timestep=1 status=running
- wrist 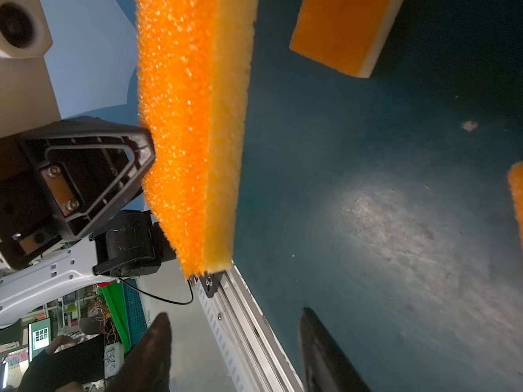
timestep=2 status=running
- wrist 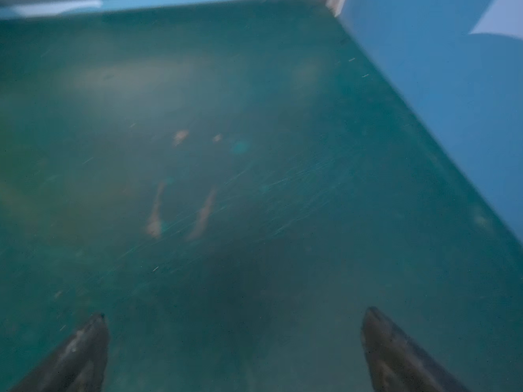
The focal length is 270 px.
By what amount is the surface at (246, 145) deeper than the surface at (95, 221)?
Approx. 69mm.
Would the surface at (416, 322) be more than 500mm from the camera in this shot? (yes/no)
No.
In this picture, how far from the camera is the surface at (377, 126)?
Approx. 351mm.
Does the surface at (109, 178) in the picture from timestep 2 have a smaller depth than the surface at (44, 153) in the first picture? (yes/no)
No.
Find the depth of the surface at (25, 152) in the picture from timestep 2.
Approx. 256mm.
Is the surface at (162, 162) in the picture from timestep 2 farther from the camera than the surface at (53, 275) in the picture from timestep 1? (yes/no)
No.
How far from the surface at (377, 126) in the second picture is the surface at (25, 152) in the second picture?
Approx. 413mm.
